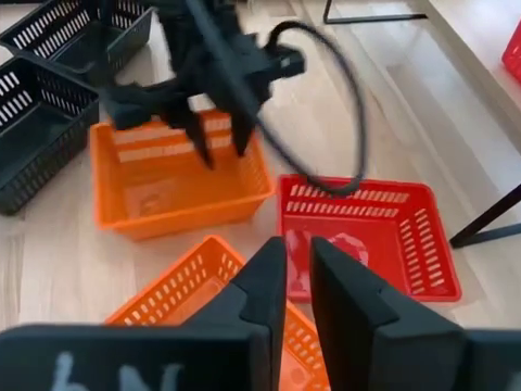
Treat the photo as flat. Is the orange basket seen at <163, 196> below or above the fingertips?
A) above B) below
A
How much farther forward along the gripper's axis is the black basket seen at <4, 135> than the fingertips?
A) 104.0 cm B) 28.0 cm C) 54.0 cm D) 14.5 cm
B
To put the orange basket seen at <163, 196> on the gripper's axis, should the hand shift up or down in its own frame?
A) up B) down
B
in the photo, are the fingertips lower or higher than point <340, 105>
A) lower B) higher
A
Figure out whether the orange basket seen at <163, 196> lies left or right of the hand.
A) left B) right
A
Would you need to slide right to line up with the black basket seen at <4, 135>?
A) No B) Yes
A
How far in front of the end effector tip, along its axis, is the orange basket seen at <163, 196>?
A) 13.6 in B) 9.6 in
B
